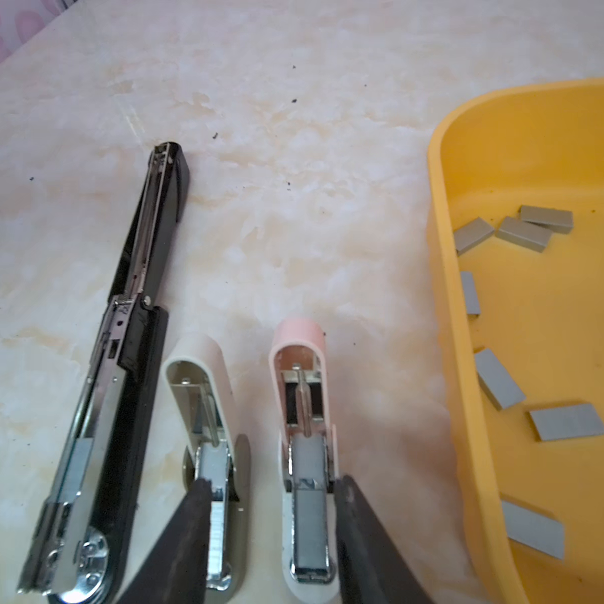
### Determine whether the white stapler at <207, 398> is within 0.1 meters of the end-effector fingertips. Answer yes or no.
Yes.

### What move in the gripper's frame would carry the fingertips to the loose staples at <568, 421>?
0.138 meters to the right, 0.027 meters down and 0.052 meters forward.

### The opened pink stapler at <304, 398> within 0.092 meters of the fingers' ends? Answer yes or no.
Yes.

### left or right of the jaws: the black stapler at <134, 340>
Left.

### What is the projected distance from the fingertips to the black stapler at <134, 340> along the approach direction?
0.107 meters.

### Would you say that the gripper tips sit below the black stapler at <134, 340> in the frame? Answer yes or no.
Yes.

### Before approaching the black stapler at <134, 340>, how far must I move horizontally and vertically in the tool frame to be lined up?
0.077 meters to the left and 0.021 meters down.

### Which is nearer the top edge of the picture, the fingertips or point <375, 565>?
The fingertips.

